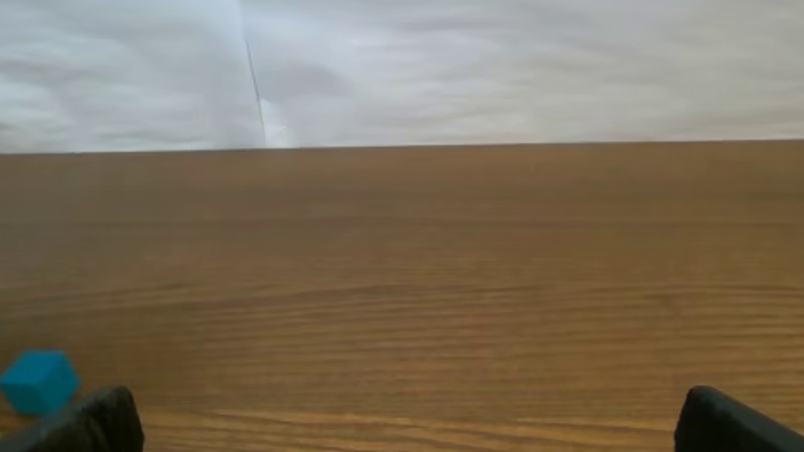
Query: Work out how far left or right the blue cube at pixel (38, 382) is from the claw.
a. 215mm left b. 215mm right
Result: a
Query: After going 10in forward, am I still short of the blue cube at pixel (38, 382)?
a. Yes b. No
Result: b
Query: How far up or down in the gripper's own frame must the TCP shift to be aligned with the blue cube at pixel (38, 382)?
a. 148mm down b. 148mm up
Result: a
